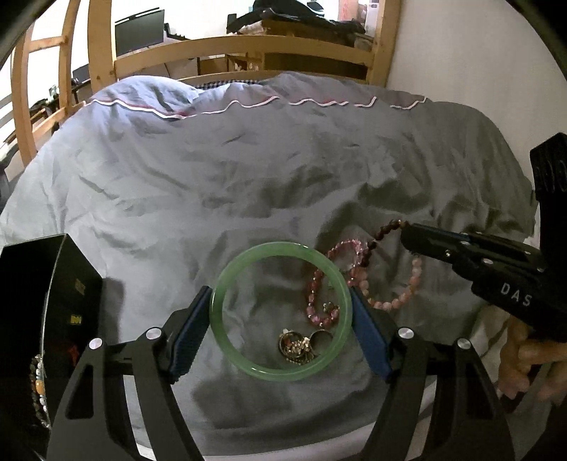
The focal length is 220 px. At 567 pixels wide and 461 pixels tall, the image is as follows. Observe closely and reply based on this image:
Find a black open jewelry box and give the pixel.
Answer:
(38,312)

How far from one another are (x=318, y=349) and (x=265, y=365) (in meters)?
0.039

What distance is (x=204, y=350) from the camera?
0.434 feet

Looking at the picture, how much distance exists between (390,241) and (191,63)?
2.051 meters

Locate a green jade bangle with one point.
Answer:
(226, 283)

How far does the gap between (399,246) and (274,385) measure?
172 mm

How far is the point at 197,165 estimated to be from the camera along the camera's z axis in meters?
0.261

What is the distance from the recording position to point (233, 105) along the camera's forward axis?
402mm

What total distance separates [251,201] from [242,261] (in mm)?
121

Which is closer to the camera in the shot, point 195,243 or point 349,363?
point 349,363

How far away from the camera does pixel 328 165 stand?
0.888 ft

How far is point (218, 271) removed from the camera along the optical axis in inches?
6.50

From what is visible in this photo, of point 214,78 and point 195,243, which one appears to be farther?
point 214,78

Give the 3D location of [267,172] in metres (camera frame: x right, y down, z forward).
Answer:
(-0.017, -0.075, 0.256)

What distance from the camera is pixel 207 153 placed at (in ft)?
0.920

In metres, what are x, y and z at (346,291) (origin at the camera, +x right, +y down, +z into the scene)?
(0.033, 0.029, 0.107)

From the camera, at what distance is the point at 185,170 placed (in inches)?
10.00

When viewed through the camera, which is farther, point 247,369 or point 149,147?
point 149,147

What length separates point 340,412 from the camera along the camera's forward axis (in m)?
0.108

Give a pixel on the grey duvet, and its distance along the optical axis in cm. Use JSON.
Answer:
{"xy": [247, 177], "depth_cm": 25.1}

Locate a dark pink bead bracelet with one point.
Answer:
[316,304]
